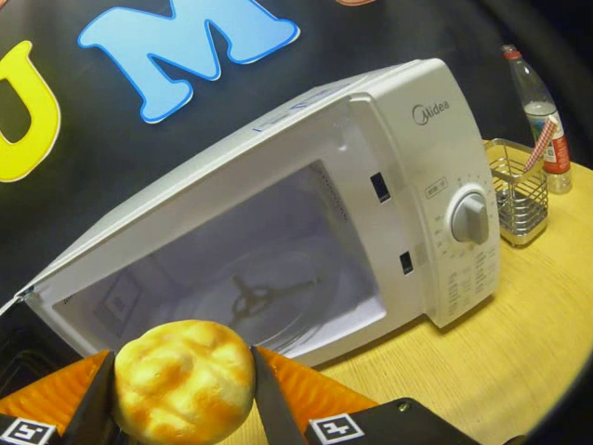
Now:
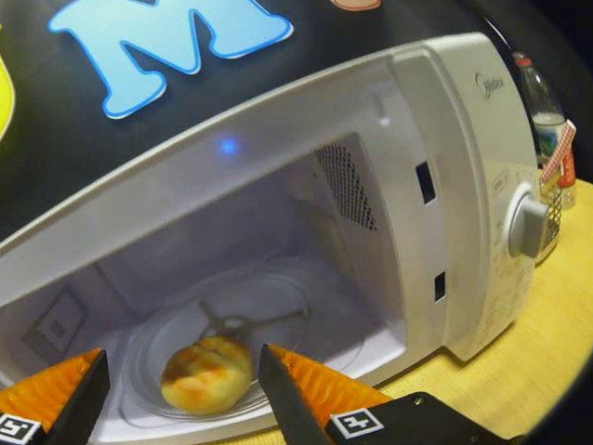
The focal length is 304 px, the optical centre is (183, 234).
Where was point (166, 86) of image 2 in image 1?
[194, 93]
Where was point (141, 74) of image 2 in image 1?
[170, 83]
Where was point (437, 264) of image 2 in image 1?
[400, 246]
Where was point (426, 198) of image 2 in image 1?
[381, 198]
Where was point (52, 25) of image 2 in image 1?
[81, 41]
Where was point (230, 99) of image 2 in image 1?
[252, 101]
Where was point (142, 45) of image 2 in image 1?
[167, 57]
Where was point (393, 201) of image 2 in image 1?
[353, 203]
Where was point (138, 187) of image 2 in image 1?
[183, 206]
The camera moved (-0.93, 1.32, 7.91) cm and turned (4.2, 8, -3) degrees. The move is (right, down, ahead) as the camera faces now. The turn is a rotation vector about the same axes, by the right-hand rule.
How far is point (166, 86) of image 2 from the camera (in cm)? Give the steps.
Match in image 1: (194, 93)
Lens distortion: too large to triangulate
Estimated depth ≈ 41.4 cm
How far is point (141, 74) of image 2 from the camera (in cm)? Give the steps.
Match in image 1: (170, 83)
Lens distortion: too large to triangulate
Estimated depth ≈ 40.9 cm
